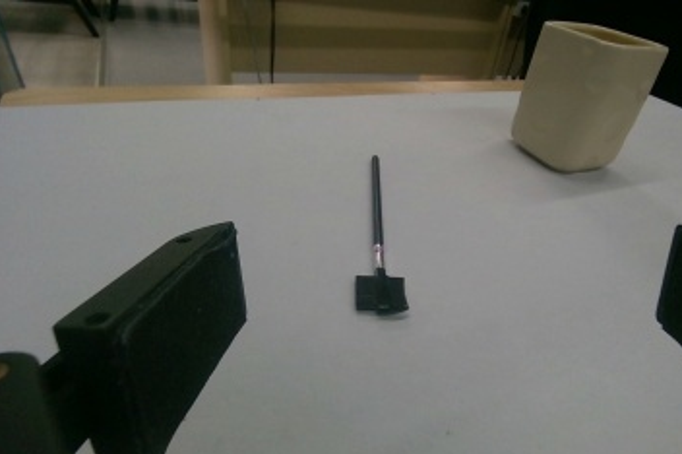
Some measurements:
The distance from the camera to the cup near (595, 64) is 31 cm.
The cup near (595, 64) is roughly 10 cm across.
